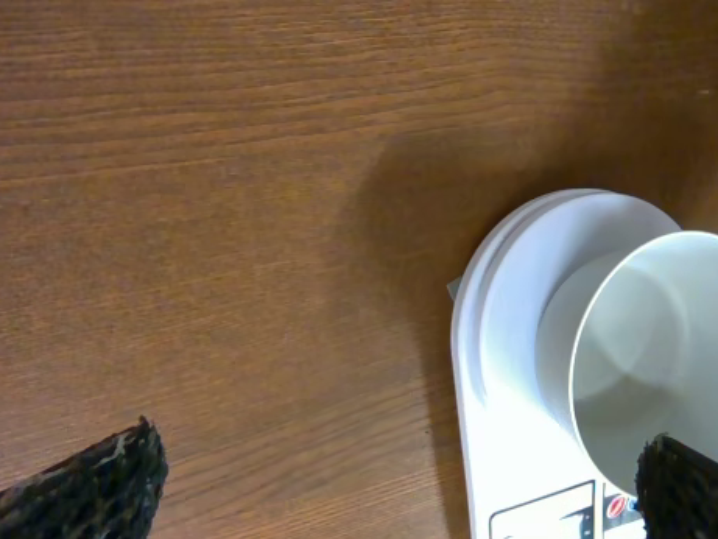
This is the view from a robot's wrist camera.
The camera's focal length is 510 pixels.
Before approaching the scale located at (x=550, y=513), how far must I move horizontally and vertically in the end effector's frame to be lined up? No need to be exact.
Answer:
right: 8 cm and down: 17 cm
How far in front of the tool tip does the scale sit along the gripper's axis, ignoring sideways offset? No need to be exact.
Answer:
approx. 12 cm
